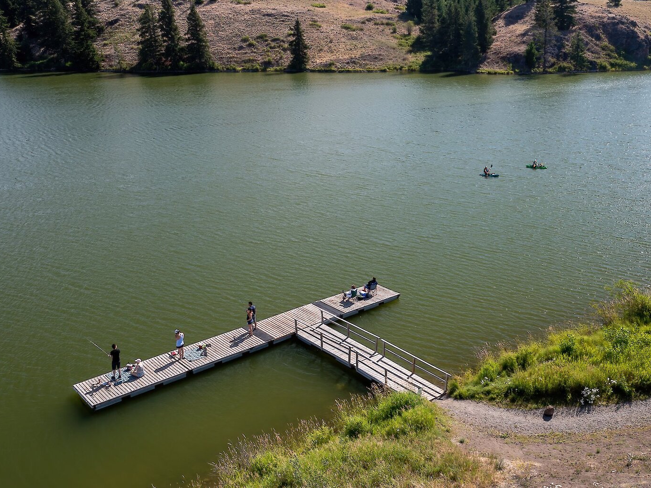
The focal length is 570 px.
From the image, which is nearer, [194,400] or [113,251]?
[194,400]

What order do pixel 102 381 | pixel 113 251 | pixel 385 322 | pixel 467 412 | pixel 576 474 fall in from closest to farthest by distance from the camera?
pixel 576 474 < pixel 467 412 < pixel 102 381 < pixel 385 322 < pixel 113 251

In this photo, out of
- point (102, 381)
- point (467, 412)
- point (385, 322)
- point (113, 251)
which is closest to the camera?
point (467, 412)

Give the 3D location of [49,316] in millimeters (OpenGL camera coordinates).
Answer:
(-15926, -4203, -33668)

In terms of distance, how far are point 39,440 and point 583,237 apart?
1441 inches

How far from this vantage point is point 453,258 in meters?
39.2

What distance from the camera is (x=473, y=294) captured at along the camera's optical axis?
34624 mm

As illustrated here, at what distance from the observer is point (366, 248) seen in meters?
41.2

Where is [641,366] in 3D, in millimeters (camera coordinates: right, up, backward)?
(13697, -5310, -23996)

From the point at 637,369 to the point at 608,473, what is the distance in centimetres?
710

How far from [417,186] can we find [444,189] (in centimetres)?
256

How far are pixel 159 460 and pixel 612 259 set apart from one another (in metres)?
30.9

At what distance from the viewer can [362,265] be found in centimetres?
3886

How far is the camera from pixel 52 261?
40.3 m

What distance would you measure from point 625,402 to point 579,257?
17629 mm

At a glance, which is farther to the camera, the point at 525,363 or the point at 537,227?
the point at 537,227

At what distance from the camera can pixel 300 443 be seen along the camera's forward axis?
23.0 m

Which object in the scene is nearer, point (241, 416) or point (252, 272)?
point (241, 416)

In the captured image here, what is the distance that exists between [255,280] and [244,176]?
72.4ft

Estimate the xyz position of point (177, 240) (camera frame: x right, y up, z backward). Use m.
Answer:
(-11.00, 0.26, -42.87)

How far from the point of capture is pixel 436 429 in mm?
21504

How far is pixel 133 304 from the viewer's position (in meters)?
34.6

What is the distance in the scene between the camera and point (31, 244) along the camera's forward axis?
4306 centimetres
